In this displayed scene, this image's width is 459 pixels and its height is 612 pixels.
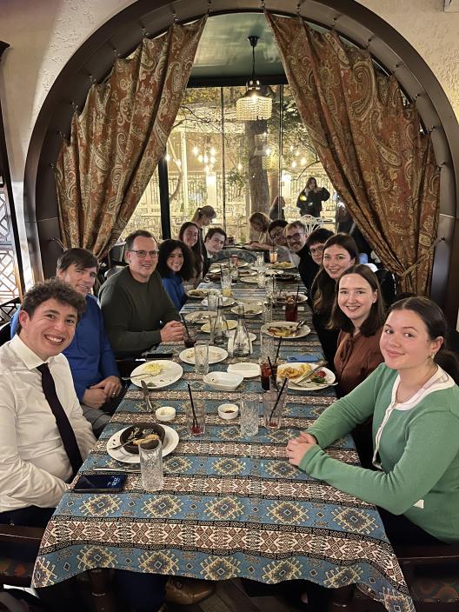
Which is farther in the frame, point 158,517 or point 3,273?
point 3,273

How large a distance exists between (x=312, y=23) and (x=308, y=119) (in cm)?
63

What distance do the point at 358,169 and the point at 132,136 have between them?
63.8 inches

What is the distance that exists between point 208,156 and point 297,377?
17.5 feet

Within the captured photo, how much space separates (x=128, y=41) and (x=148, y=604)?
10.7 ft

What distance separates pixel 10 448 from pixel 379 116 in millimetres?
2971

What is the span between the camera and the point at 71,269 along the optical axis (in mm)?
2207

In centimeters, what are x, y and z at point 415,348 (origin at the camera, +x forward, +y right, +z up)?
(132, 53, -12)

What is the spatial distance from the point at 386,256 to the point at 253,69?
3096 millimetres

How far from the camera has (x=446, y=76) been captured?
9.72ft

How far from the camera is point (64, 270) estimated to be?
2.22m

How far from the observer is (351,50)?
10.2ft

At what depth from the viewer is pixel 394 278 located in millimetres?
3494

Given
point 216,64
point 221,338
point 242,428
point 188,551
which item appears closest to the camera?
point 188,551

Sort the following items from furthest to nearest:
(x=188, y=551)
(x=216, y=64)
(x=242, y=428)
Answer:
1. (x=216, y=64)
2. (x=242, y=428)
3. (x=188, y=551)

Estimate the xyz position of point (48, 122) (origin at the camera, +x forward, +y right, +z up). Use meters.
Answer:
(3.19, -1.25, 1.26)

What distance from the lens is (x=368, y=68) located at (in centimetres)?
309

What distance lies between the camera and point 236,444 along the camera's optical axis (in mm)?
1427

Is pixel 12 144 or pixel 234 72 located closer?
pixel 12 144

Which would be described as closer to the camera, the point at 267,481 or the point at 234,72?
the point at 267,481

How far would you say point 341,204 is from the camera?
6535 millimetres

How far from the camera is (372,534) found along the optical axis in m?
1.09

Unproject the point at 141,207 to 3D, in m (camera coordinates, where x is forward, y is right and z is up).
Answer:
(6.72, -1.28, 1.43)
